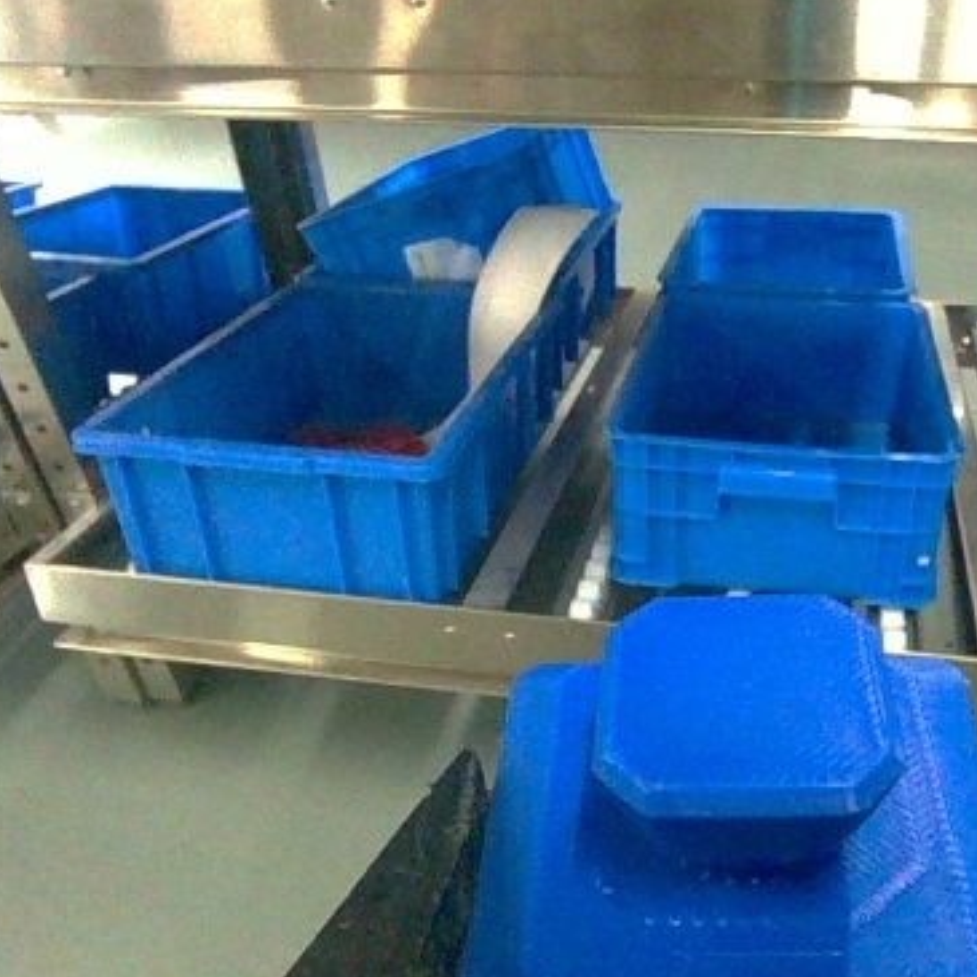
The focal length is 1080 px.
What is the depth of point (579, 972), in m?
0.068
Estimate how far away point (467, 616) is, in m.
1.012
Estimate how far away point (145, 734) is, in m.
1.400
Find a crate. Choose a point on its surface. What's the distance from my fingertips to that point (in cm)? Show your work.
Where the fingertips would meet: pixel (741, 799), depth ≈ 10.0 cm
Crate: pixel (793, 488), depth ≈ 97.9 cm
Ahead = object depth − fingertip depth = 97.9 − 10.0 = 87.9 cm
Right of the fingertips ≈ 12.3 cm
Down from the fingertips ≈ -8.4 cm
Distance = √(ahead² + right² + down²) = √(87.9² + 12.3² + (-8.4)²) = 89.2 cm
